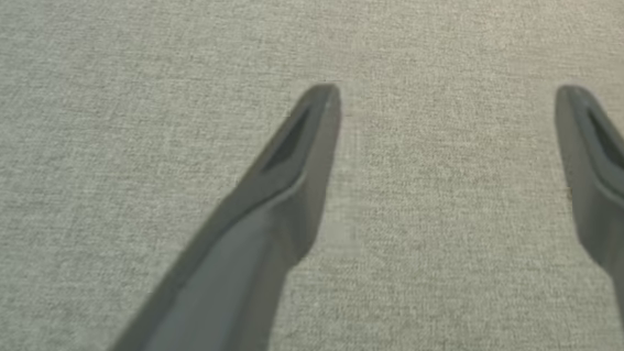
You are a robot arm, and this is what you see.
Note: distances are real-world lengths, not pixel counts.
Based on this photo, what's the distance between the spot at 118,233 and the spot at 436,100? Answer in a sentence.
The straight-line distance between the spot at 118,233 and the spot at 436,100 is 5.0 inches.
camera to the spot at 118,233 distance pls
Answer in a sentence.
Relative to the camera, the spot at 118,233 sits at a depth of 7.6 inches.
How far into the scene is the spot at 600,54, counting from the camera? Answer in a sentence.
The image puts the spot at 600,54 at a depth of 9.8 inches.
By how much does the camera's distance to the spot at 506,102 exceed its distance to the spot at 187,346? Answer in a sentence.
In this image, the spot at 506,102 is behind the spot at 187,346 by roughly 6.1 inches.
